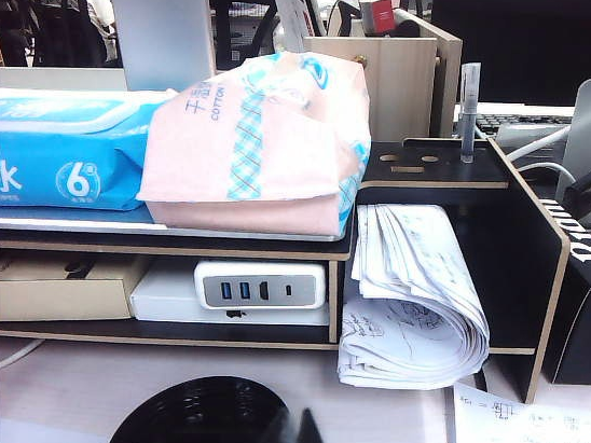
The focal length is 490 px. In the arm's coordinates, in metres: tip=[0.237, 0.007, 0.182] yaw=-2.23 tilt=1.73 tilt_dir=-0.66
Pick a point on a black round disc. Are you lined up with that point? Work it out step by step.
Black round disc: pixel (200, 431)
Going straight down, the gripper lands: below the image
Error right in the image: about -0.082 m
Error up in the image: about 0.153 m
Image right, in the arm's axes = (cos(yaw), sin(yaw)) = (cos(-2.23), sin(-2.23)) = (-0.612, -0.790)
Image up, in the arm's axes = (-sin(yaw), cos(yaw)) = (0.790, -0.612)
Move = error right * image right + error up * image up = -0.082 * (-0.612, -0.790) + 0.153 * (0.790, -0.612) = (0.171, -0.029) m
Goal = tip + move = (0.237, 0.007) + (0.171, -0.029) = (0.408, -0.022) m
Distance to move = sqrt(0.171^2 + (-0.029)^2) = 0.173 m
Lined up (within 0.02 m)? 0.173 >= 0.02, so no
